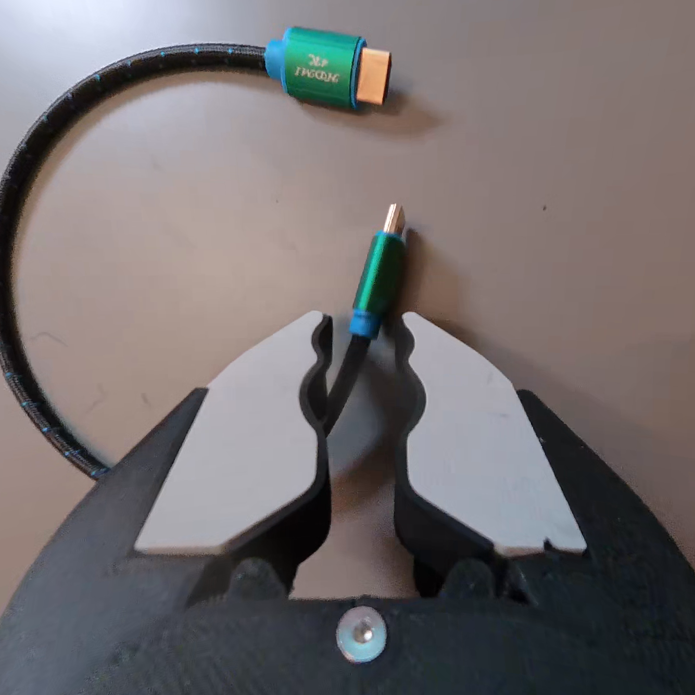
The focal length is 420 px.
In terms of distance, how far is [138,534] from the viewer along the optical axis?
0.066 meters

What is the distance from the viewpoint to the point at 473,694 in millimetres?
45

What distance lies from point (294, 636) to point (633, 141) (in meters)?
0.157

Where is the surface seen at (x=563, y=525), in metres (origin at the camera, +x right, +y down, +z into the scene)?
(0.035, 0.028, 0.065)

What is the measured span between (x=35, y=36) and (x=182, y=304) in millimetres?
124

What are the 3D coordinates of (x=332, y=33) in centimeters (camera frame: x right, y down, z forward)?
(-0.4, -10.0, 13.4)

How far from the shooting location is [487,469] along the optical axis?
0.075 m

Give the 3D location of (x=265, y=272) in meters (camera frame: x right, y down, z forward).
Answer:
(-0.030, -0.028, 0.157)

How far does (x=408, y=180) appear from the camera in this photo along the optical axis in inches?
5.64

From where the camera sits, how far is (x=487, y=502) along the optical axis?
6.9 cm

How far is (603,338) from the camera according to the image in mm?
132

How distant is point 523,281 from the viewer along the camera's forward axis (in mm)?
137

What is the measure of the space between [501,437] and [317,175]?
11.3cm

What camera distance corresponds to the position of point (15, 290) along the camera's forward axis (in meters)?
0.184

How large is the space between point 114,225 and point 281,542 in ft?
0.501

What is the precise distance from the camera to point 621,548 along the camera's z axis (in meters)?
0.061
